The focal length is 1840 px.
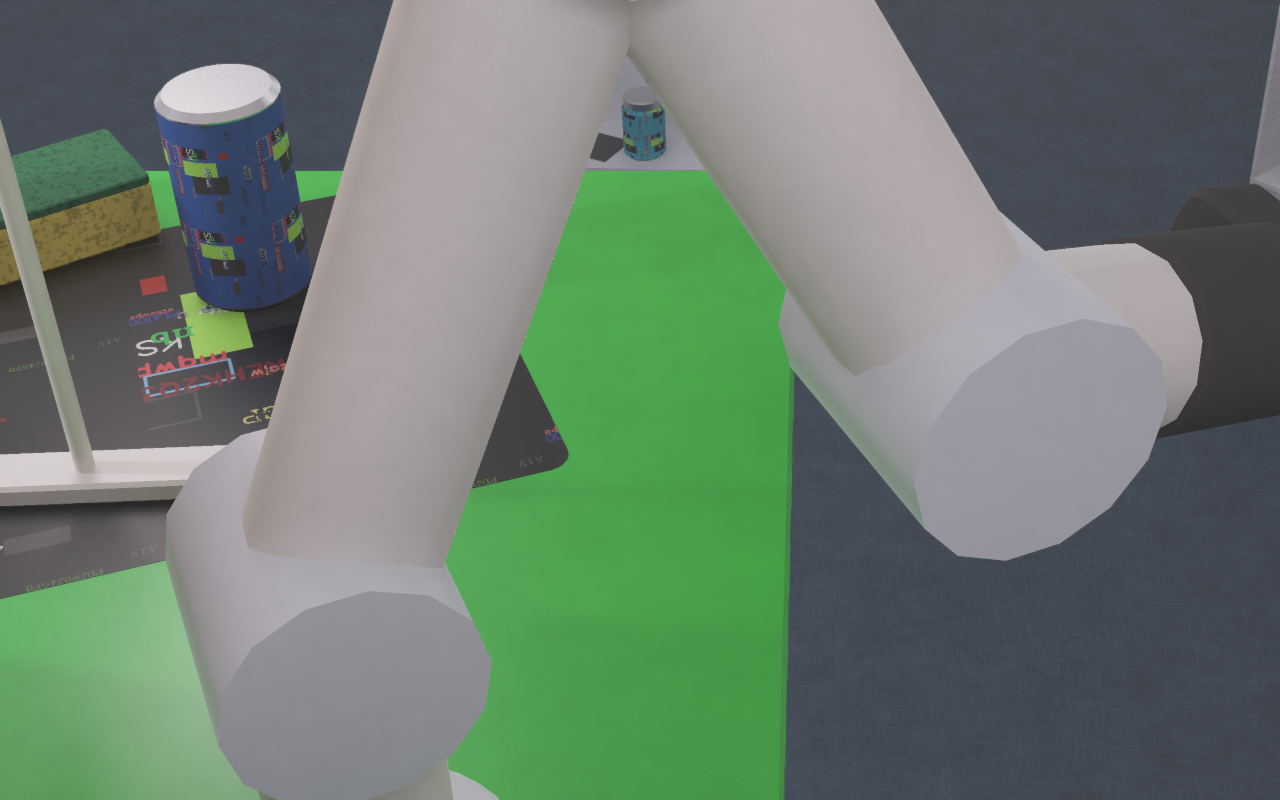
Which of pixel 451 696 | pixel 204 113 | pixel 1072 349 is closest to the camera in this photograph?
pixel 1072 349

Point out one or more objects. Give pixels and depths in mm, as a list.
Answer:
- can [235, 186]: 968 mm

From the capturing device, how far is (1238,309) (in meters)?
0.582

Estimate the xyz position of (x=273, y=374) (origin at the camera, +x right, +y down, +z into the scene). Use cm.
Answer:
(-19.3, -1.3, 96.7)

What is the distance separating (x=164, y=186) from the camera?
114.0 centimetres

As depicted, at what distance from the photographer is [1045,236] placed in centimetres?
269.9

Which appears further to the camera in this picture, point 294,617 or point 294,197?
point 294,197

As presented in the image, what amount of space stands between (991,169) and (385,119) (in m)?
2.476

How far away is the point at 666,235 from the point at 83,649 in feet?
1.380

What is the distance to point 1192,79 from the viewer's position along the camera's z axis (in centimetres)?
308.6

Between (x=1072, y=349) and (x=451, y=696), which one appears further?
(x=451, y=696)

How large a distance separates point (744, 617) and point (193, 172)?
38.8 centimetres

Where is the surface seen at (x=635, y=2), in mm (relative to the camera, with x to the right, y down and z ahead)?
(-1, -102, 471)

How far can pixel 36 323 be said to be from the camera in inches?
32.87

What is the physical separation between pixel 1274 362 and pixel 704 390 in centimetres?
38.5

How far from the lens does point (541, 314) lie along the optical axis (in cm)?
100.3

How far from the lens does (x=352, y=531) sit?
0.530m

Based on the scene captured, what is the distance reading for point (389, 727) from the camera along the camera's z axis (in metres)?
0.555
